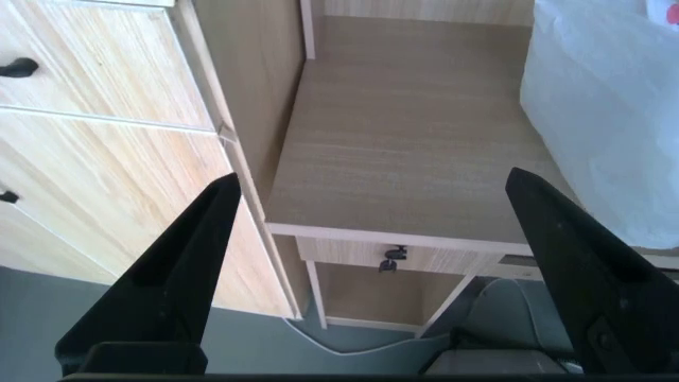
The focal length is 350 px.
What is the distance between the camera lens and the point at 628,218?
380 mm

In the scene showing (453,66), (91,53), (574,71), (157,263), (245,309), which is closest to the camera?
(157,263)

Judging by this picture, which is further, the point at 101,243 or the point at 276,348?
the point at 276,348

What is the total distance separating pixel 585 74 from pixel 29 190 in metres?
0.779

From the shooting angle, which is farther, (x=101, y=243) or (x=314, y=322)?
(x=314, y=322)

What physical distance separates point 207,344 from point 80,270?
15.80 inches

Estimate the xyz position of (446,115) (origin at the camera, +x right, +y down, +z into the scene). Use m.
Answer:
(0.167, -0.128, 0.536)

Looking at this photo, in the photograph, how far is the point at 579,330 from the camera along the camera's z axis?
0.092 meters

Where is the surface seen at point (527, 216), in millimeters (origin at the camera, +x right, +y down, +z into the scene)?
(63, 6, 116)

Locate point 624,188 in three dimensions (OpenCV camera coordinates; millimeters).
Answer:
(308, -12, 373)

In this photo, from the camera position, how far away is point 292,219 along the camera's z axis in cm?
43.1

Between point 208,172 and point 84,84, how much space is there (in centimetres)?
14.8

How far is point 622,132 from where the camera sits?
0.359 m

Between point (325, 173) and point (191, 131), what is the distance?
17.5 cm

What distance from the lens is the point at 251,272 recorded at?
0.714 m

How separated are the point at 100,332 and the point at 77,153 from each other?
46.3cm

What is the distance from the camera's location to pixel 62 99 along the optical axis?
0.356 meters

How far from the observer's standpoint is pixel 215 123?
0.358 meters

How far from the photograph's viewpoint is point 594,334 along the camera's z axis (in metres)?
0.086

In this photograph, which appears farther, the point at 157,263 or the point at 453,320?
the point at 453,320

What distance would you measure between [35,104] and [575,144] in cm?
61.0

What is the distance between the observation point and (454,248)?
1.552 ft

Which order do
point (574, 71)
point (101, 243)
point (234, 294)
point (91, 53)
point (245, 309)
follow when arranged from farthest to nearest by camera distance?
point (245, 309) > point (234, 294) > point (101, 243) > point (574, 71) > point (91, 53)
